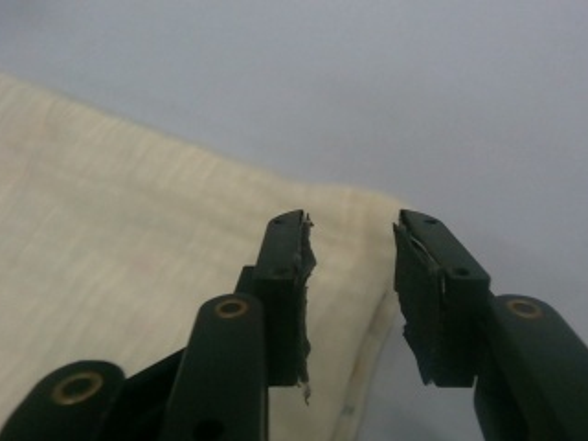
How far does point column 120, row 201 sit from point column 565, row 78?
A) 19.2 centimetres
B) 13.2 centimetres
C) 27.8 centimetres
A) 19.2 centimetres
Point column 140, row 65 nearer to the lens than point column 546, row 43?
A) Yes
B) No
B) No
Can you estimate how far point column 208, row 331 is from point column 546, row 43?
A) 40.4 centimetres
B) 9.0 centimetres
C) 19.1 centimetres
D) 85.4 centimetres
C) 19.1 centimetres
Quick check: how far is point column 528, row 57 from point column 250, row 76?
A) 12.5 centimetres
B) 27.4 centimetres
A) 12.5 centimetres
I need to know which is nearer the camera, point column 120, row 201 or point column 208, row 331.
A) point column 208, row 331
B) point column 120, row 201
A) point column 208, row 331
Let me know the depth of point column 565, row 78.
A) 16.0 centimetres
B) 10.1 centimetres
A) 16.0 centimetres
What is the depth value of point column 250, row 76?
A) 32.7 centimetres
B) 18.9 centimetres
B) 18.9 centimetres
How far back from the lens is point column 528, row 57?
A) 29.6 centimetres
B) 16.8 centimetres
B) 16.8 centimetres
